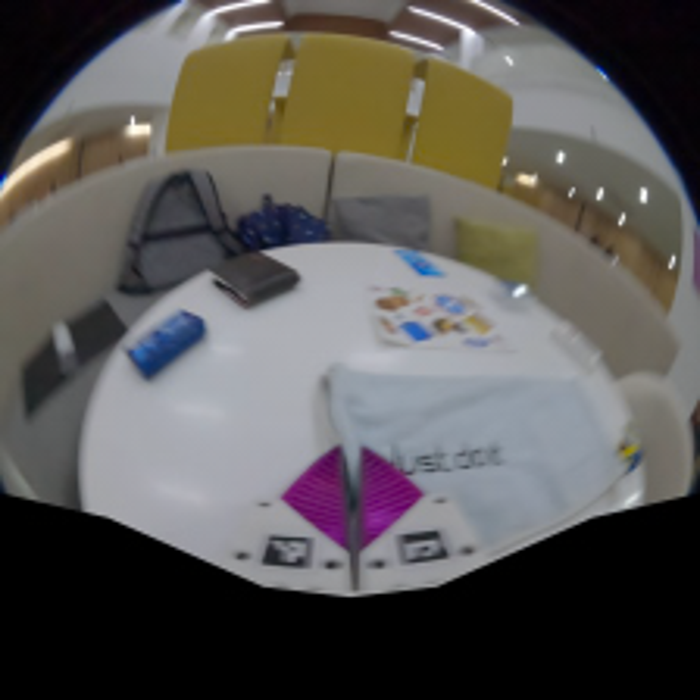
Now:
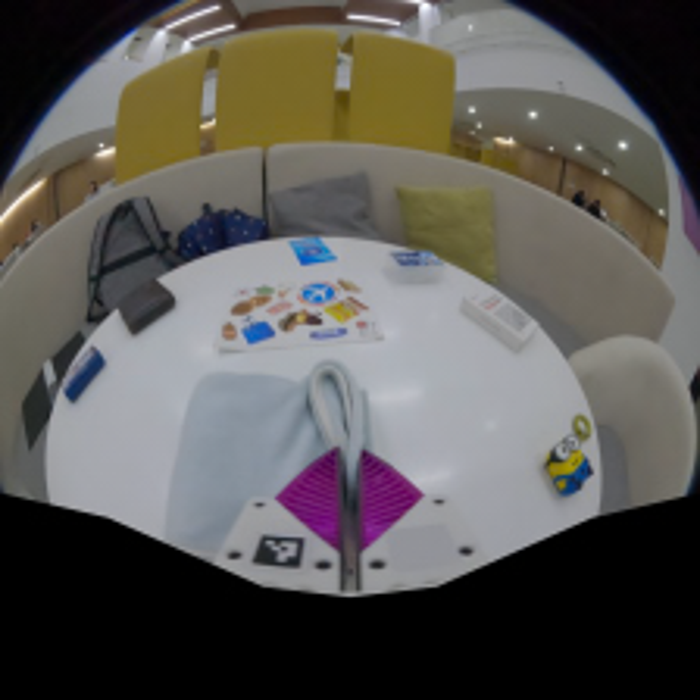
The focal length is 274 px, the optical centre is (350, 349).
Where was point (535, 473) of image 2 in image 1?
[614, 457]
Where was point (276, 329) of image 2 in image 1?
[433, 331]
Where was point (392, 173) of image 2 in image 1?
[452, 202]
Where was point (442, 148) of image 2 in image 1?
[492, 184]
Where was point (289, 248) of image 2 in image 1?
[396, 256]
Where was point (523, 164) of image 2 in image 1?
[543, 202]
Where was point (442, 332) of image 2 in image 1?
[547, 353]
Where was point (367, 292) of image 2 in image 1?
[487, 311]
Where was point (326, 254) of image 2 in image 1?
[436, 269]
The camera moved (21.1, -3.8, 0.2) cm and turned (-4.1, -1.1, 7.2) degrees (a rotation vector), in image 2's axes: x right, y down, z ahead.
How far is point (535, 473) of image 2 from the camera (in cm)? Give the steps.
Match in image 1: (614, 457)
Lens distortion: too large to triangulate
Depth by eye ≈ 21.5 cm
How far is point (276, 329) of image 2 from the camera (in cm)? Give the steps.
Match in image 1: (433, 331)
Lens distortion: small
Corrected for the turn = (433, 331) rotated by (4.1, 1.1, -7.2) degrees = (435, 300)
Parallax in x = 435 − 276 = 159 px
Pixels from centre = 435 − 350 = 85 px
Depth = (focal length × move right − pixels from centre × move ahead) / parallax = (274 × 21.1 − 85 × 0.2) / 159 = (5781.4 − 17) / 159 = 5764.4 / 159 = 36.3 cm
